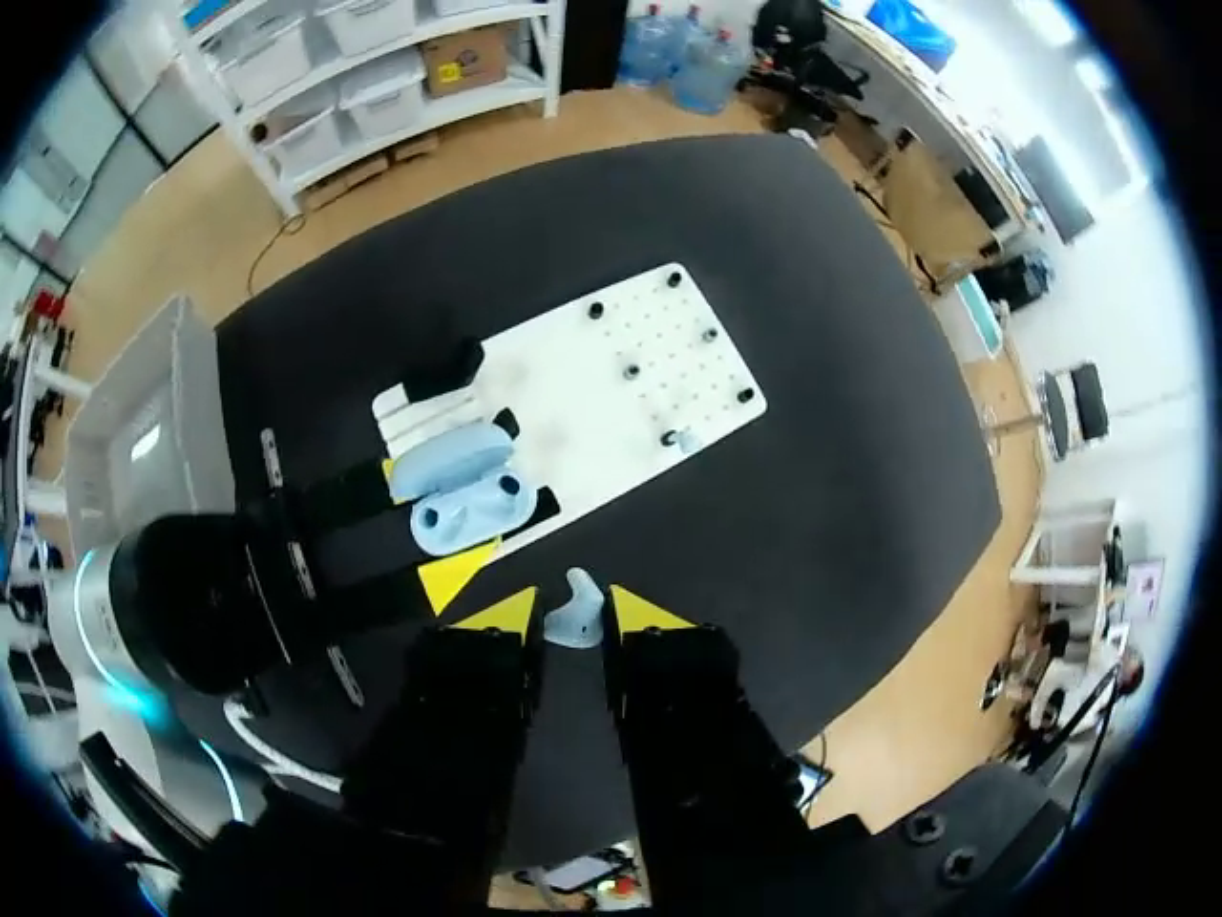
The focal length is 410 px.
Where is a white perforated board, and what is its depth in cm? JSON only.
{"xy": [592, 421], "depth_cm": 30.9}
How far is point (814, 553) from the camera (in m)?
0.31
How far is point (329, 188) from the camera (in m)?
1.12
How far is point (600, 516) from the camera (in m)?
0.30
